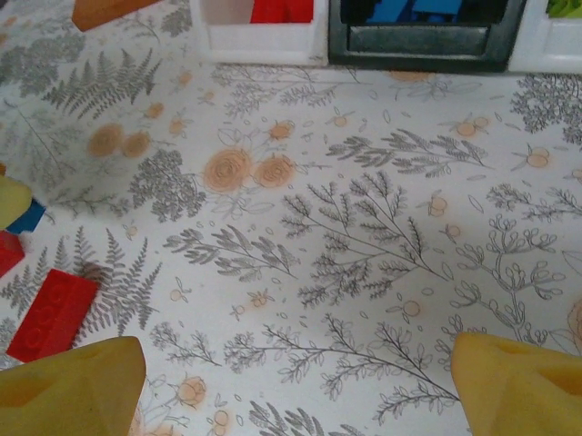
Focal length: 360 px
- How far does the red lego at (53, 313) lie from the point of view of this shot? No need to be exact. Answer in a sentence.
- The range from the camera to the red lego at (53, 313) is 249 mm.
- Which is nearer to us in this shot, the point at (440, 86) or the point at (60, 193)? Answer in a sentence.
- Depth-wise, of the point at (440, 86) and the point at (60, 193), the nearer is the point at (440, 86).
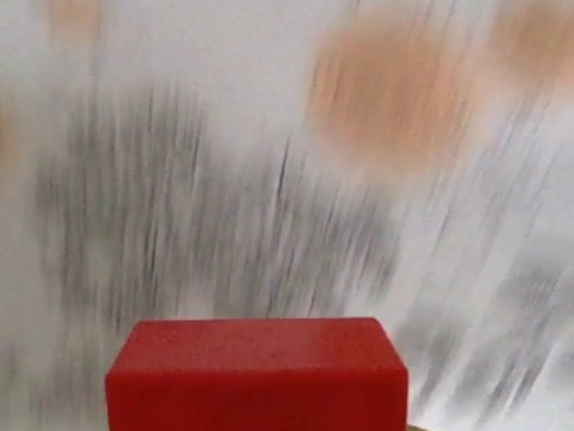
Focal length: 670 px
- How far does the point at (493, 322) lie from the point of view of this shot? No need to be exact. Answer in a sentence.
- The range from the camera to the point at (493, 322) is 160 mm.
